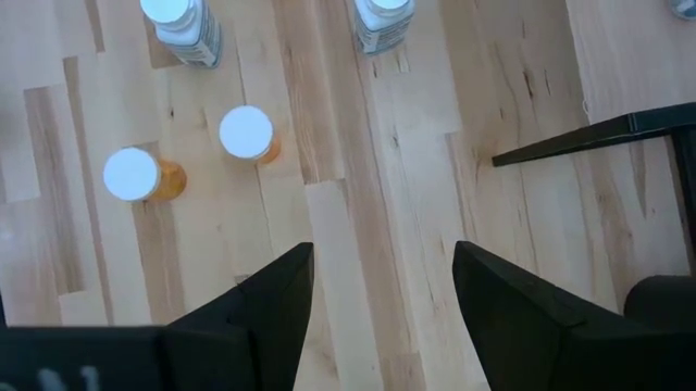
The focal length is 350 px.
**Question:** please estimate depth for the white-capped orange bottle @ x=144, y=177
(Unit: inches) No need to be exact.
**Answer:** 12in

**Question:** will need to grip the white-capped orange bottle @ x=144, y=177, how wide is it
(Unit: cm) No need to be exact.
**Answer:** 4cm

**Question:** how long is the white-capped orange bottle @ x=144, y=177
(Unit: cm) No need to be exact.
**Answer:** 7cm

